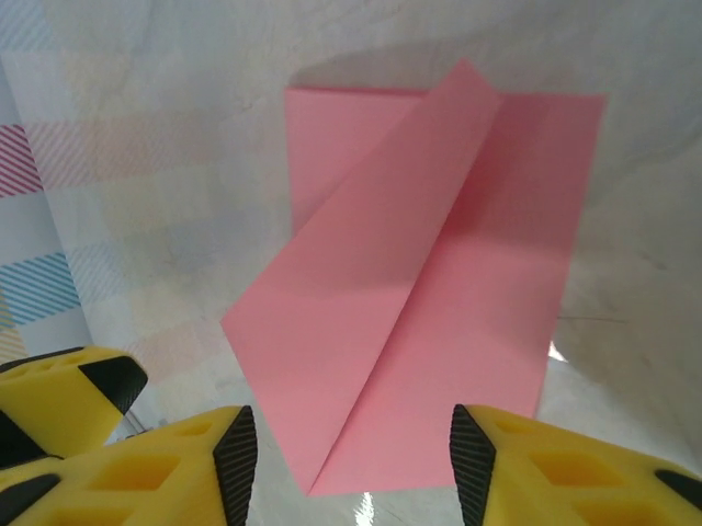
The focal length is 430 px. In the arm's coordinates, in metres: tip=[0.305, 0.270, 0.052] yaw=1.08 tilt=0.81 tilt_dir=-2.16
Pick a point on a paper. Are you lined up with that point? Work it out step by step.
Paper: pixel (357, 393)
Going straight down, the gripper lands at: (461, 350)
Error right in the picture ≈ -0.033 m
Error up in the picture ≈ -0.029 m
Picture right, in the arm's axes = (cos(yaw), sin(yaw)) = (cos(1.08), sin(1.08)) = (0.471, 0.882)
Picture up, in the arm's axes = (-sin(yaw), cos(yaw)) = (-0.882, 0.471)
Move = error right × picture right + error up × picture up = -0.033 × (0.471, 0.882) + (-0.029) × (-0.882, 0.471) = (0.010, -0.043) m
Goal = tip + move = (0.305, 0.270) + (0.010, -0.043) = (0.315, 0.227) m
Length of the move = √(0.010² + (-0.043)²) = 0.044 m
Lined up (within 0.02 m)? 0.044 ≥ 0.02, so no
